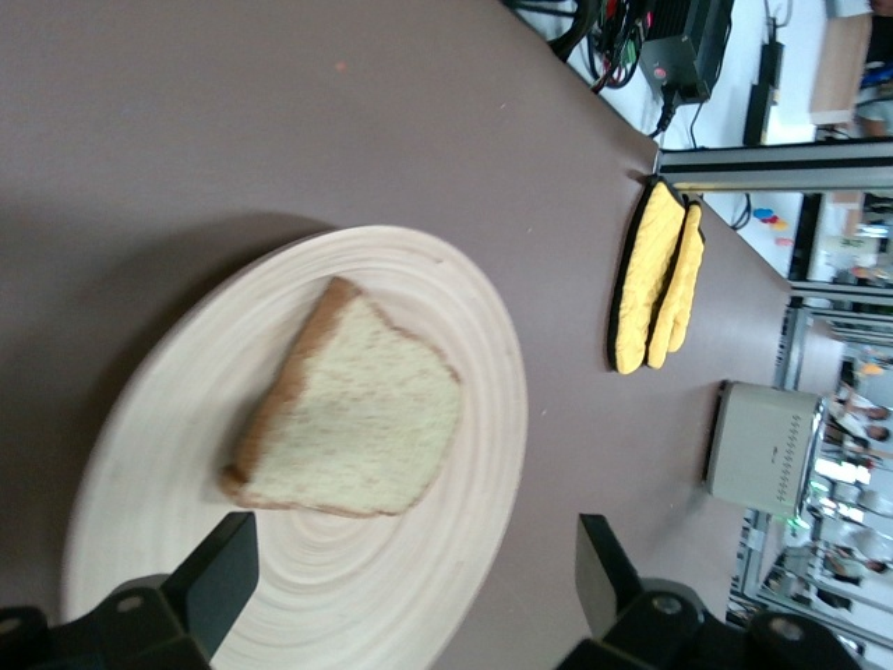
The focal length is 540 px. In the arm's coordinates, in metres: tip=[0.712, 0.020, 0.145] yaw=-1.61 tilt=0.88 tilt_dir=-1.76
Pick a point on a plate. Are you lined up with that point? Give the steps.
Plate: pixel (152, 418)
Where the gripper would land, going straight down: (215, 447)
Offset right in the image ≈ -0.030 m
Offset up in the image ≈ 0.025 m
Image right, in the arm's axes = (cos(yaw), sin(yaw)) = (cos(-1.61), sin(-1.61)) = (-0.039, -0.999)
Image up, in the arm's axes = (-sin(yaw), cos(yaw)) = (0.999, -0.039)
Move = offset right × image right + offset up × image up = -0.030 × (-0.039, -0.999) + 0.025 × (0.999, -0.039) = (0.026, 0.029) m
Target = tip + move = (0.712, 0.020) + (0.026, 0.029) = (0.738, 0.049) m
Distance to move = √(0.026² + 0.029²) = 0.039 m
Lined up (within 0.02 m)? 0.039 ≥ 0.02, so no
